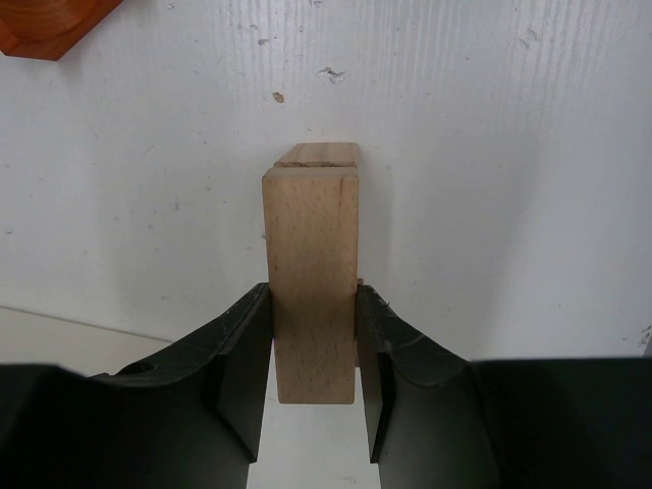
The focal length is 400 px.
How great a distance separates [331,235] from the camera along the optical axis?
0.129 m

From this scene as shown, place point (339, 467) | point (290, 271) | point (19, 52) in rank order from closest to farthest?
point (290, 271) < point (19, 52) < point (339, 467)

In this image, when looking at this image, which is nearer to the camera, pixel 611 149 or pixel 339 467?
pixel 611 149

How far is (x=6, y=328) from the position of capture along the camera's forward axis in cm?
24.3

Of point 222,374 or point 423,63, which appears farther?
point 423,63

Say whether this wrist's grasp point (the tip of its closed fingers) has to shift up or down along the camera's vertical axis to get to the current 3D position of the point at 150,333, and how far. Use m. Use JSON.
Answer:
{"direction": "down", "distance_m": 0.035}

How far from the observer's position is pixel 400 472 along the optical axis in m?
0.072

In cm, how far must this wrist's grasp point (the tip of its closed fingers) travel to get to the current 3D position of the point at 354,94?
9.7

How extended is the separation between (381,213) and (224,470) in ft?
0.481

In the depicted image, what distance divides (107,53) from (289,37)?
0.286 feet

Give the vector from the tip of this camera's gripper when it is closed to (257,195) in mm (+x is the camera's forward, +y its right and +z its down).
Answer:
(57, -31, -45)

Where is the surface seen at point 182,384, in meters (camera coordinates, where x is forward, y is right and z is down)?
(0.061, -0.023, 0.021)

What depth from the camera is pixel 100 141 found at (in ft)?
0.661

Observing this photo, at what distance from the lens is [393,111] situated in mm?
186

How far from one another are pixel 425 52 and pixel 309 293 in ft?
0.397

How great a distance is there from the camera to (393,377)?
6.9 cm

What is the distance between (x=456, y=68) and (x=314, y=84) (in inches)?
2.55

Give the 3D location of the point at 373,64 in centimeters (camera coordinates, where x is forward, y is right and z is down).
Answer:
(18.0, 2.0, -8.4)

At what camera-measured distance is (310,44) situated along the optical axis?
0.178 m

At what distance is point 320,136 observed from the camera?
0.632 feet

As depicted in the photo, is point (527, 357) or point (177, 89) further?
point (527, 357)

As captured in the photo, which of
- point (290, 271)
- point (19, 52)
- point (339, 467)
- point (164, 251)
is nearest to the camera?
point (290, 271)

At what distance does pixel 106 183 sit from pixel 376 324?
17.7 centimetres

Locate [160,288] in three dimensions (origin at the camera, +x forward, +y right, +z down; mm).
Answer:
(231, -98, 22)

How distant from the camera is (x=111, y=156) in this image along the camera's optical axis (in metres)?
0.204

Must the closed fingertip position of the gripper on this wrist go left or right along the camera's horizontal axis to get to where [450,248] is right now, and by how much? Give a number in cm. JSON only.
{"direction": "right", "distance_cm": 7.0}

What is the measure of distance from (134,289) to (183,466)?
189mm
